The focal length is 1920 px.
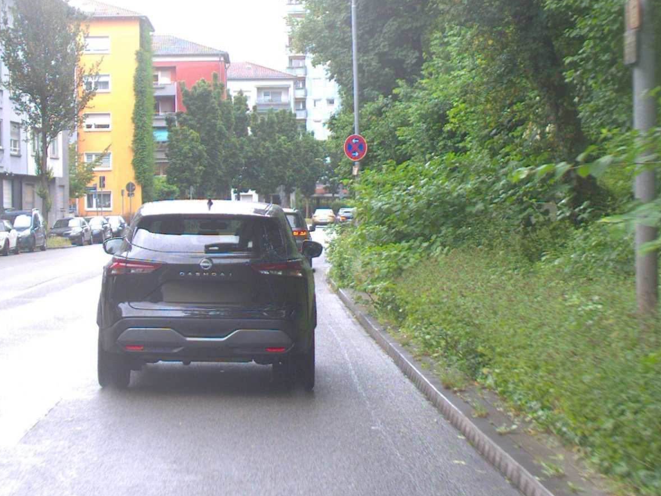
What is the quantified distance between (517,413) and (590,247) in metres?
9.71

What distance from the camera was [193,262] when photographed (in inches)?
586

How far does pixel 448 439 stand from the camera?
13302 millimetres

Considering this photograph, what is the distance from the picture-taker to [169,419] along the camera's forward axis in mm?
14376

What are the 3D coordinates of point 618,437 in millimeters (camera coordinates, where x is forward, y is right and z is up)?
(9963, 1481, -969)

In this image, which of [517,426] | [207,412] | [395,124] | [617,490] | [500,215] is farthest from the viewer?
[395,124]

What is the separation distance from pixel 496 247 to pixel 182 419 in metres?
11.8

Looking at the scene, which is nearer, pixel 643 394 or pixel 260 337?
pixel 643 394

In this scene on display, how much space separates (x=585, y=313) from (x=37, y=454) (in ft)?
12.1

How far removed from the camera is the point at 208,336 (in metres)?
14.9

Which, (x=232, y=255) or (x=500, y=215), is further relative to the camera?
(x=500, y=215)

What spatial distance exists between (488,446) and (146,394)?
384 cm

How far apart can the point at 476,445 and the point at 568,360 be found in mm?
1000

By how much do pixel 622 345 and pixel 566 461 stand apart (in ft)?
2.49

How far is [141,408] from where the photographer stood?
49.0 ft

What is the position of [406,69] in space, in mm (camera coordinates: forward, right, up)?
(57805, 2279, 5326)

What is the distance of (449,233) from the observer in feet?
81.4

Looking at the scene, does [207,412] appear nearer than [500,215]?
Yes

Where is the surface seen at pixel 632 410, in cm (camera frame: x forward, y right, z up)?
(991, 155, -82)

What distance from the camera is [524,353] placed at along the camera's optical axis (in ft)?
47.4

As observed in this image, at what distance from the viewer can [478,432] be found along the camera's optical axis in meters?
13.1

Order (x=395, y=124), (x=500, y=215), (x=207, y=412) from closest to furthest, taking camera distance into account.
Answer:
(x=207, y=412)
(x=500, y=215)
(x=395, y=124)

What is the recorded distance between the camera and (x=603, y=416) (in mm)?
10607
